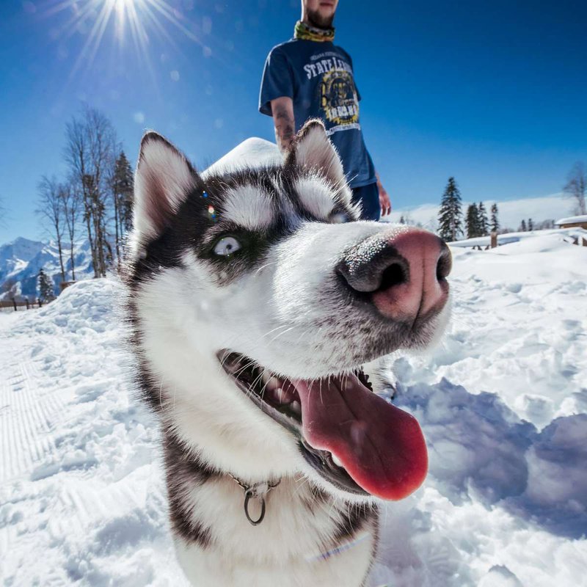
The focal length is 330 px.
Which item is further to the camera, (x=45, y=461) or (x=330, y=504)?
(x=45, y=461)

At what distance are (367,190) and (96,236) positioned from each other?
897 inches

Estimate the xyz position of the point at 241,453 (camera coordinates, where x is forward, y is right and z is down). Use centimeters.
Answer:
(155, -25, 75)

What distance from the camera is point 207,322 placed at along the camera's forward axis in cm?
143

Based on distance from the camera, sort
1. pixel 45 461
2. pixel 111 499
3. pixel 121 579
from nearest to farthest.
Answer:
pixel 121 579, pixel 111 499, pixel 45 461

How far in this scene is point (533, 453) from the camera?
7.41ft

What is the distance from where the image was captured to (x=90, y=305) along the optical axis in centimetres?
866

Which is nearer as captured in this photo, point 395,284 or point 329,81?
point 395,284

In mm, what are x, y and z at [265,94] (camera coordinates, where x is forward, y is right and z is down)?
(2986, -255, -1797)

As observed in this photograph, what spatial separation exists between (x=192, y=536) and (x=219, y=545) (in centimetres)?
17

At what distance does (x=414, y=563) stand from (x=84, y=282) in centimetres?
1103

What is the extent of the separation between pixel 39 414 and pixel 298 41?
15.7 feet

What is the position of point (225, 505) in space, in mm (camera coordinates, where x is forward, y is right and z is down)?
(1589, -326, 1016)

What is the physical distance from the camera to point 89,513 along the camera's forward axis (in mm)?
2236

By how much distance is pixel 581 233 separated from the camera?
47.5 feet

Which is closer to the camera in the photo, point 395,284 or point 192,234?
point 395,284

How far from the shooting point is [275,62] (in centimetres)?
302

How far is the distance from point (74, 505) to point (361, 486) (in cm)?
232

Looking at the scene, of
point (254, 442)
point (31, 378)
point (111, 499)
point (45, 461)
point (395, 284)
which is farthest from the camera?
point (31, 378)

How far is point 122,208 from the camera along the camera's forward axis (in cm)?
2422

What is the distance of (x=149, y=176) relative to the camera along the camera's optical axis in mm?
1831

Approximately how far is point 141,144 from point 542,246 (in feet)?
35.5

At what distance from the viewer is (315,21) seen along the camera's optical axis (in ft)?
10.3
